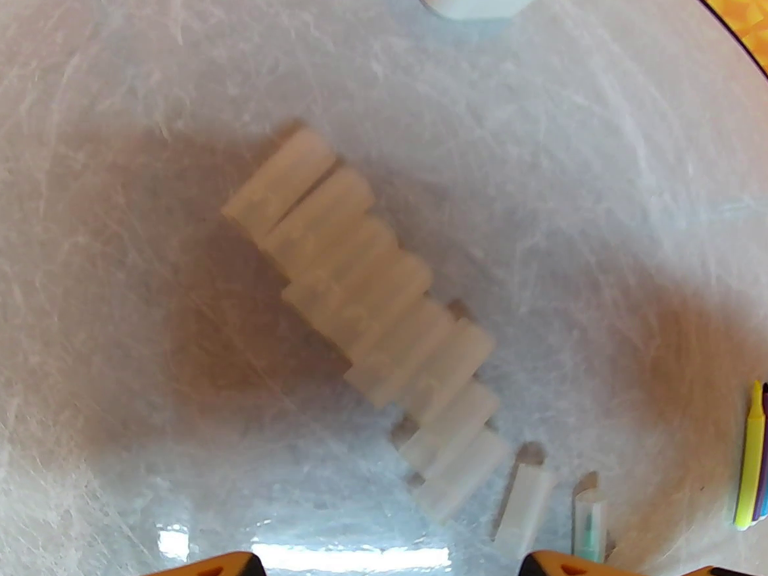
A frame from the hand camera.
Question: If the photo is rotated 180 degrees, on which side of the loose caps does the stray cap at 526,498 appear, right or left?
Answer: left

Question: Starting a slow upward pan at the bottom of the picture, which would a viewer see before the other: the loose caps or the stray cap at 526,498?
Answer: the stray cap

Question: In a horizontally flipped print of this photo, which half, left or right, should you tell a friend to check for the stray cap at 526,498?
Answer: left

